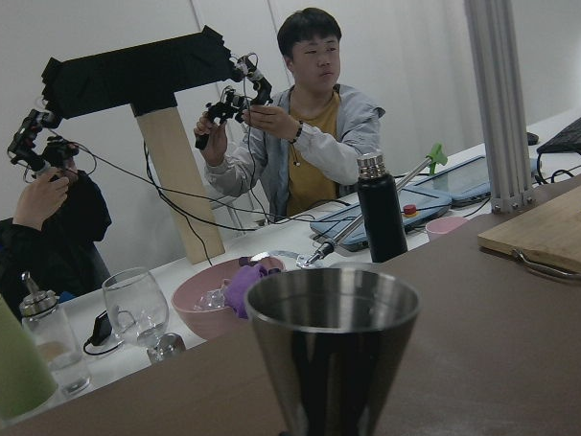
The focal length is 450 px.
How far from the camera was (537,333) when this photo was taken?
0.427 m

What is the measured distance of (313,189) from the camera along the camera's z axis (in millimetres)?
1550

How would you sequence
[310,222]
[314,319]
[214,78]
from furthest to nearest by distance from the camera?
[310,222] > [214,78] > [314,319]

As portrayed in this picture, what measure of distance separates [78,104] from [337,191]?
847 millimetres

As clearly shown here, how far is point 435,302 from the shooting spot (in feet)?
1.713

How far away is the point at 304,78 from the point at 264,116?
315 mm

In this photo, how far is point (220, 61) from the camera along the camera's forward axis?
1.098 meters

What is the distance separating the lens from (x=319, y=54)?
1388 millimetres

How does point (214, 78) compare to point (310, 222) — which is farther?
point (310, 222)

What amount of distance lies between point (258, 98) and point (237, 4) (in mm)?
1433

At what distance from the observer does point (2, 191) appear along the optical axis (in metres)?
2.074

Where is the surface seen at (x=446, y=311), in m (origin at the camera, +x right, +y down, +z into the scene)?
(0.174, 0.105, 0.498)

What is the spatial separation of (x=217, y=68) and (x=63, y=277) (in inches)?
28.63

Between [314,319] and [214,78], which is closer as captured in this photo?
[314,319]

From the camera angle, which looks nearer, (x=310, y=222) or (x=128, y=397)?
(x=128, y=397)

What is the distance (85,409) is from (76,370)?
0.246 m

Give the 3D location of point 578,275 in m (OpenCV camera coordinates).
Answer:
(0.316, 0.063, 0.485)

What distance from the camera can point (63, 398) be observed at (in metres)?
0.587

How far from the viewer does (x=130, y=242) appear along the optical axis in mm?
2353

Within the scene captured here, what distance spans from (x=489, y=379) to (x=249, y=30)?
238.9cm

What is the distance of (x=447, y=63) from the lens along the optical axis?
261.5cm

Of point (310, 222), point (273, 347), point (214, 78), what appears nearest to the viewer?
point (273, 347)

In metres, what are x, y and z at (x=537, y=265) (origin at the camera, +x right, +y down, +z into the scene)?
(0.294, 0.057, 0.529)
